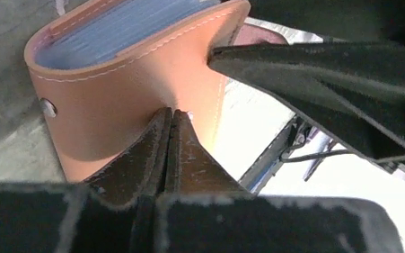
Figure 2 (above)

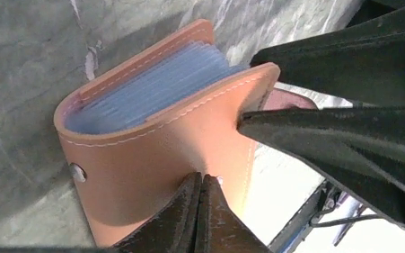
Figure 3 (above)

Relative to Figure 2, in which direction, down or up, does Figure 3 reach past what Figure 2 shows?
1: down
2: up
2
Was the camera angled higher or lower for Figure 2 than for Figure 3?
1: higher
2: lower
2
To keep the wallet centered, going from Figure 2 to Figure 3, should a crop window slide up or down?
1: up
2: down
2
